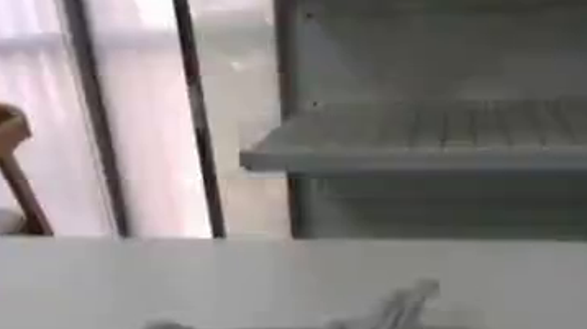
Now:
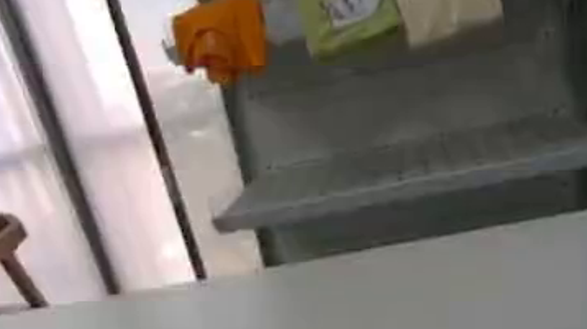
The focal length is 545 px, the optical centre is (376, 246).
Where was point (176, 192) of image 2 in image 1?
[201, 113]
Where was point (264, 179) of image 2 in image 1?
[307, 115]
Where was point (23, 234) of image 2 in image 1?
[27, 132]
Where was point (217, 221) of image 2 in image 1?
[245, 155]
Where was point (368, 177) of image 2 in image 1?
[436, 135]
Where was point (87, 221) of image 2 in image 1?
[100, 130]
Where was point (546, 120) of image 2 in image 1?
out of view
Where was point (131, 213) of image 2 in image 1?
[150, 130]
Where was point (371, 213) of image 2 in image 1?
[424, 178]
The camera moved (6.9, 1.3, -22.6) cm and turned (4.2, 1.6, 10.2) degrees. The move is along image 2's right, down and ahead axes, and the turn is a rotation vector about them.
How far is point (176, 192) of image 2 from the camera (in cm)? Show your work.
In image 1: (201, 113)
Lens distortion: small
Without the rotation = (201, 113) rotated by (-4.2, -1.6, -10.2) degrees = (169, 187)
Parallax in x = 169 - 176 = -7 px, too small to triangulate
Depth by eye ≈ 108.6 cm
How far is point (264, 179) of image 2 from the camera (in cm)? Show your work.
In image 1: (307, 115)
Lens distortion: small
Without the rotation = (307, 115) rotated by (-4.2, -1.6, -10.2) degrees = (274, 171)
Parallax in x = 274 - 264 = 10 px
Pixels from centre = 274 - 376 = -102 px
Depth = (focal length × move right - pixels from centre × move ahead) / parallax = (545 × 6.9 - (-102) × (-22.6)) / 10 = (3760.5 - 2305.2) / 10 = 1455.3 / 10 = 145.5 cm
